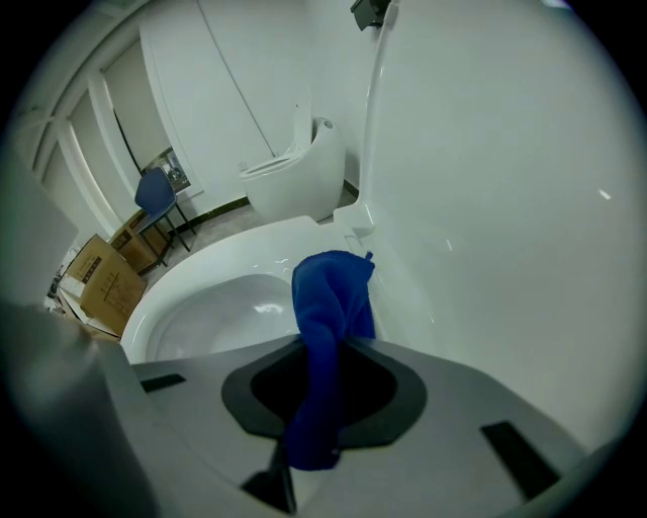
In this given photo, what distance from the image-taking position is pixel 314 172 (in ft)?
2.505

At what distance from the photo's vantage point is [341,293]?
0.331 ft

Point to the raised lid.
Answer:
[486, 201]

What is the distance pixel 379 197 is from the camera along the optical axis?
196 mm

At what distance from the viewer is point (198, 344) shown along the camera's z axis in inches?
9.78

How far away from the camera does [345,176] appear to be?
1.228 m

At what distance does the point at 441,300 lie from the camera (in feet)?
0.389

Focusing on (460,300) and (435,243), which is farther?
(435,243)

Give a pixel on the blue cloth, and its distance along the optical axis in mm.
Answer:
(329, 299), 100 mm

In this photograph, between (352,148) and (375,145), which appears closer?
(375,145)

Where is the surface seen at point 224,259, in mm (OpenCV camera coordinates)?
(-175, -2, 233)

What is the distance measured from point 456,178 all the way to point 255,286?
0.980ft

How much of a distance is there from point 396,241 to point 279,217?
0.856 m

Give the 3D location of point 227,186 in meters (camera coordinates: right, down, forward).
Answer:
(-1.067, -0.797, 1.381)

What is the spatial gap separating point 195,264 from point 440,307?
0.366m

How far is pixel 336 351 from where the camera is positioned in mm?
91

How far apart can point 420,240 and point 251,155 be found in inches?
67.81

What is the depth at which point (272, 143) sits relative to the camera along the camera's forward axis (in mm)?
1215

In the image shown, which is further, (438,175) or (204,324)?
(204,324)
